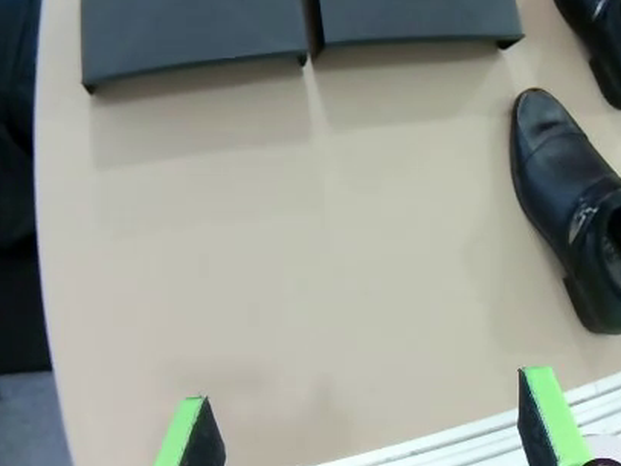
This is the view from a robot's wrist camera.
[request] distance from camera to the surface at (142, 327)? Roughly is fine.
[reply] 0.48 m
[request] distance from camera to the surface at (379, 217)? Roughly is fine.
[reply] 0.53 m
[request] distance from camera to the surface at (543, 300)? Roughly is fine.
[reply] 0.52 m
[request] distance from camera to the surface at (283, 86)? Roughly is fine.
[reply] 0.55 m
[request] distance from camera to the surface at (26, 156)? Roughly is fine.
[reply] 0.84 m
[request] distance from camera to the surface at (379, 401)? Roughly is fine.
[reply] 0.49 m
